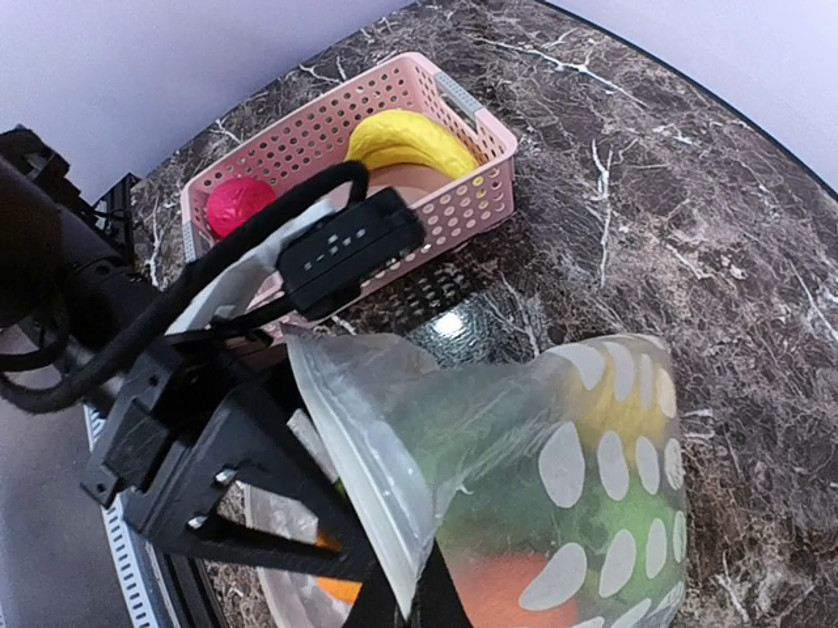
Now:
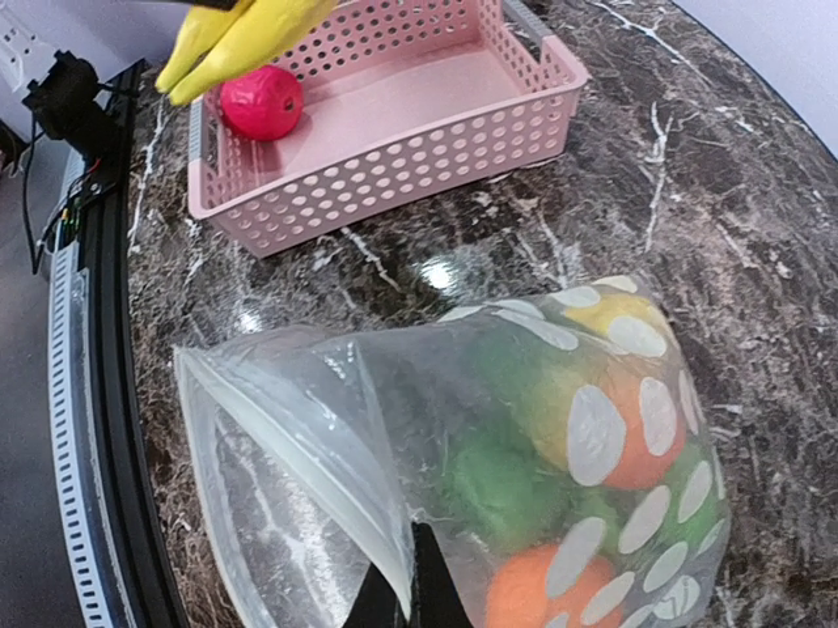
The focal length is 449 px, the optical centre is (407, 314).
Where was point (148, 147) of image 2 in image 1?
[150, 260]
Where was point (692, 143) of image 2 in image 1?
[633, 171]
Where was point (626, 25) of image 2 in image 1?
[559, 67]
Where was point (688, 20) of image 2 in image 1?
[617, 45]
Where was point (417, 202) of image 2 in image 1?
[393, 283]
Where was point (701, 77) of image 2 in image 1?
[635, 102]
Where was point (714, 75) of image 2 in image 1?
[648, 96]
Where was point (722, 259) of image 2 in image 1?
[675, 277]
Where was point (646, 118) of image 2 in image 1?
[587, 158]
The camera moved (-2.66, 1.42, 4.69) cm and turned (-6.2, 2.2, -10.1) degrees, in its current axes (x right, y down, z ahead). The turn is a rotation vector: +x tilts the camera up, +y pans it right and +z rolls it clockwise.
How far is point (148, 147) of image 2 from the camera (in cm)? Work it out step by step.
In image 1: (150, 260)
Lens distortion: too large to triangulate
Depth by eye: about 45.7 cm
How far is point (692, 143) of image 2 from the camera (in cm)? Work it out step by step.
In image 1: (633, 171)
Lens distortion: too large to triangulate
Depth by eye: about 32.4 cm
